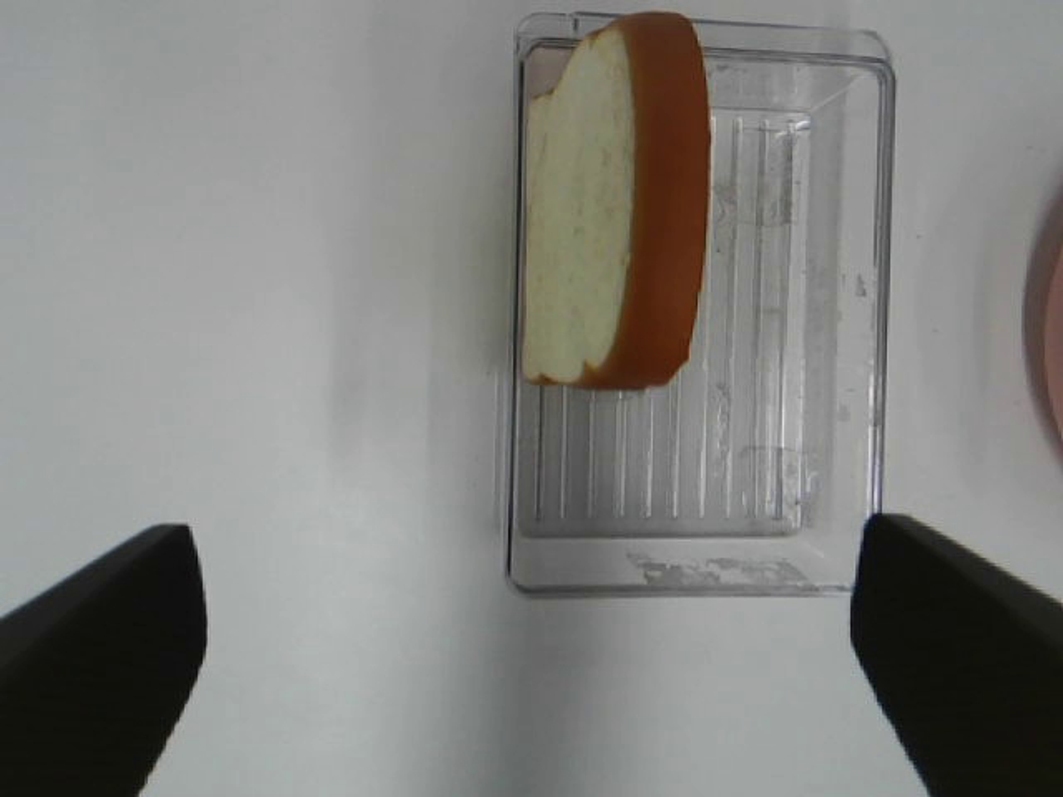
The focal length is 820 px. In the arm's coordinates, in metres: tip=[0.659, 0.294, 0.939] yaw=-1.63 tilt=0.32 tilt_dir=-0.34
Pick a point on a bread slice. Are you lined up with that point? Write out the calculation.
Bread slice: pixel (618, 136)
Spot straight below the gripper: (470, 410)
Offset right in the picture ≈ 0.030 m
Offset up in the picture ≈ 0.083 m
Picture right, in the arm's axes = (cos(yaw), sin(yaw)) = (cos(-1.63), sin(-1.63)) = (-0.059, -0.998)
Picture up, in the arm's axes = (-sin(yaw), cos(yaw)) = (0.998, -0.059)
Move = offset right × picture right + offset up × picture up = 0.030 × (-0.059, -0.998) + 0.083 × (0.998, -0.059) = (0.081, -0.035) m
Target = tip + move = (0.659, 0.294) + (0.081, -0.035) = (0.740, 0.259) m
Distance to move = √(0.081² + (-0.035)²) = 0.088 m
Lined up (within 0.02 m)? 0.088 ≥ 0.02, so no
